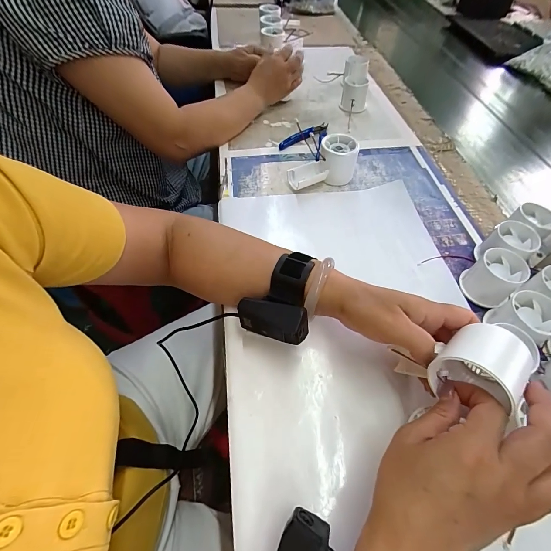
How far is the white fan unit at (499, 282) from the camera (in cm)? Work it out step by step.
Opposite edges: (469, 300), (518, 255)
True size ≈ 8.0 cm
Apparent size = sqrt((518 - 469)^2 + (300 - 255)^2) = 67 px
Focal length ≈ 300 px
Depth = focal length * true size / apparent size = 300 * 8.0 / 67 = 35.8 cm
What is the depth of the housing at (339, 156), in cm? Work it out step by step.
Opposite edges: (339, 133), (339, 186)
True size ≈ 8.4 cm
Apparent size = 186 - 133 = 53 px
Depth = focal length * true size / apparent size = 300 * 8.4 / 53 = 47.5 cm
